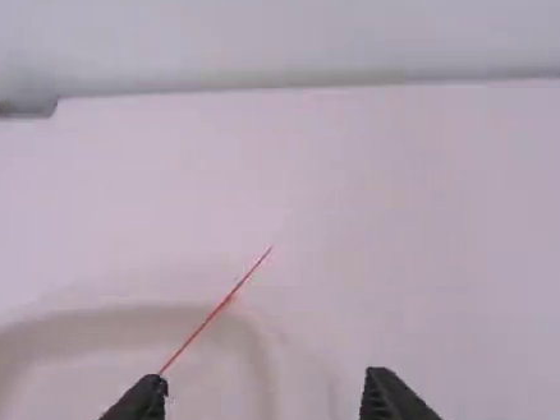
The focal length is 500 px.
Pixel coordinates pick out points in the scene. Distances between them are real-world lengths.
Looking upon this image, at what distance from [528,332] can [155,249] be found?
0.893ft

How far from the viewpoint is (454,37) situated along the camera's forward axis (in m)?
0.510

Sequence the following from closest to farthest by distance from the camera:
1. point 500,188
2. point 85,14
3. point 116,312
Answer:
point 116,312 → point 500,188 → point 85,14

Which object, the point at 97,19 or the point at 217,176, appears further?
the point at 97,19

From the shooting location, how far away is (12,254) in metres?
0.384

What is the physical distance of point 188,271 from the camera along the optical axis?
0.373m

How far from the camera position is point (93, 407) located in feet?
0.994

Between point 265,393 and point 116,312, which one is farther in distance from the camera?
point 116,312

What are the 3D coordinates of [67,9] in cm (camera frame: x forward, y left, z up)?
(47.2, 20.3, 19.2)

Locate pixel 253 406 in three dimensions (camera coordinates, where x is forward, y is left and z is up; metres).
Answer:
(0.299, 0.016, -0.119)

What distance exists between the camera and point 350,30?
1.638ft

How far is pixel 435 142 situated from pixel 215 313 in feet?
0.885

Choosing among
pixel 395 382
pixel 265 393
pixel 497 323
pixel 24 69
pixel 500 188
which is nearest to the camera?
pixel 395 382

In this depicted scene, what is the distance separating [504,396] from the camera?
30.9 centimetres

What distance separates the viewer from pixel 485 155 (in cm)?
45.3

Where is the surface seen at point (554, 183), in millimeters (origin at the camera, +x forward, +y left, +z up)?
(429, -232, 23)

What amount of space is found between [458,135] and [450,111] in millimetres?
37

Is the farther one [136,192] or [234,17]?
[234,17]

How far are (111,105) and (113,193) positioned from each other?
0.130 meters

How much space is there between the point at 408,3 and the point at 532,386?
0.352m

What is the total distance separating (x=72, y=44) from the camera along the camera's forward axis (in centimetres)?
49.6

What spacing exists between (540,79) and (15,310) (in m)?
0.531

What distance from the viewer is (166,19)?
48.3 cm
